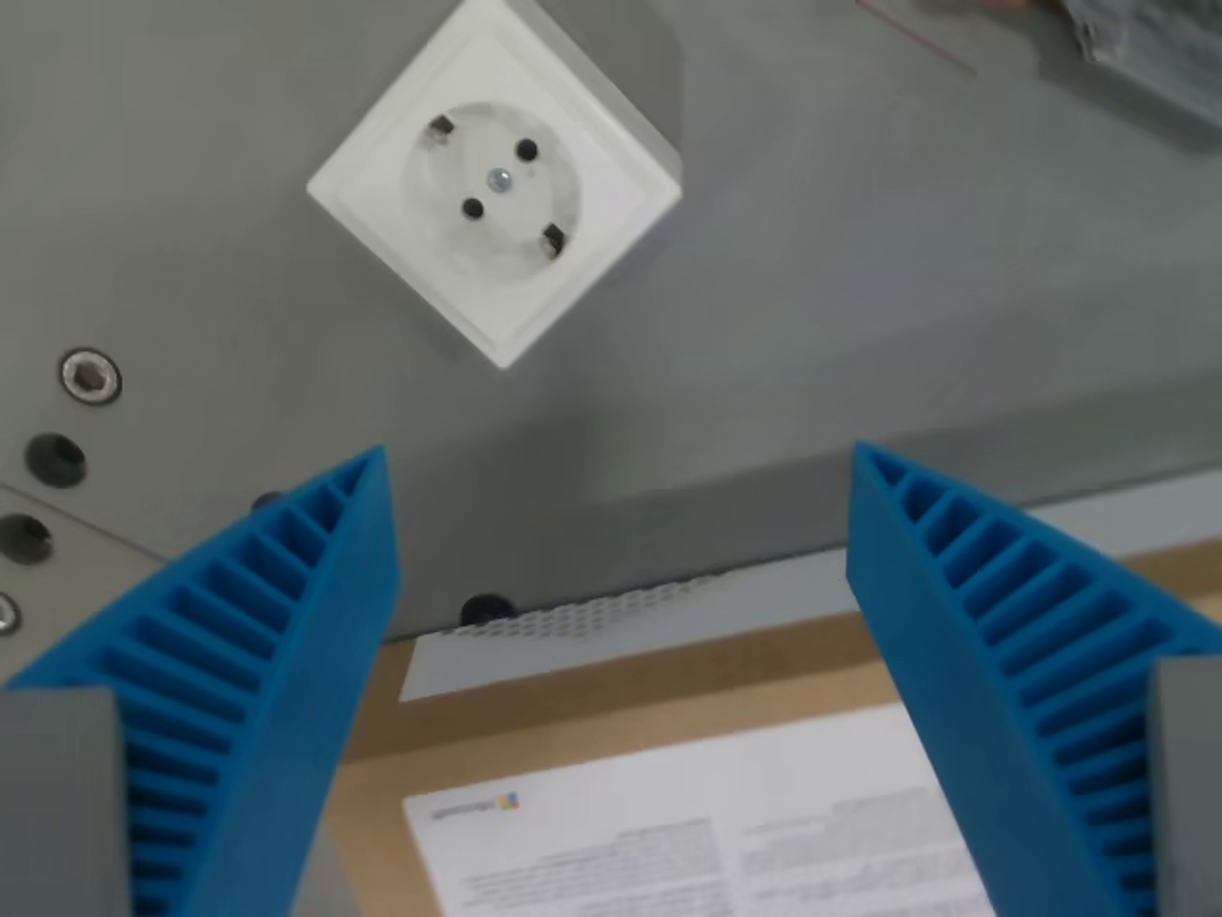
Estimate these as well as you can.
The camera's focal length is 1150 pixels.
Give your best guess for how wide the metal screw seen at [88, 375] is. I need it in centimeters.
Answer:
1.7 centimetres
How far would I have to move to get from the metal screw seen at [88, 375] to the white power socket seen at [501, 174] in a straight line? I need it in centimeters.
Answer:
14.2 centimetres
